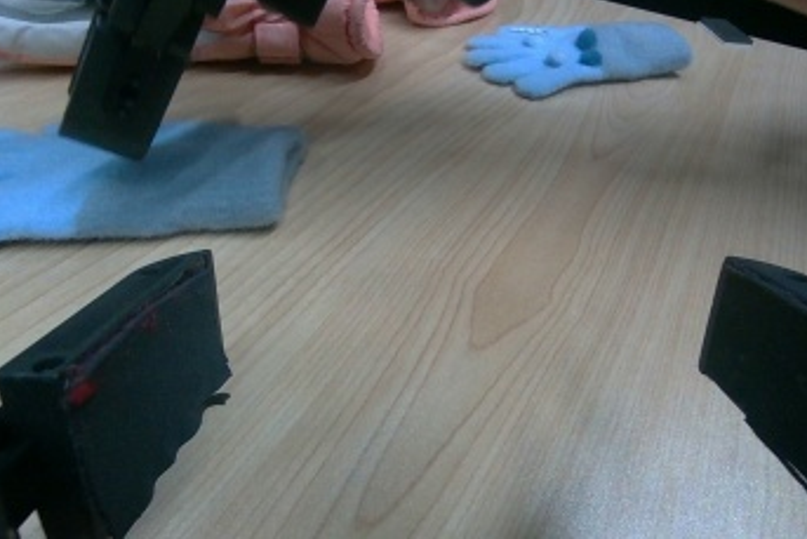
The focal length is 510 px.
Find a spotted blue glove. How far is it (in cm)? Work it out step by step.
Pixel: (539, 60)
Endpoints: (467, 63), (690, 58)
Apparent size = √((690 − 467)² + (63 − 58)²) = 223 px
Actual size ≈ 13.6 cm
Distance = focal length × actual size ÷ apparent size = 510 × 13.6 ÷ 223 = 31.1 cm
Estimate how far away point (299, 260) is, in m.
0.174
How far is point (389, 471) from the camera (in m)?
0.124
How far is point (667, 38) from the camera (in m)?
0.306
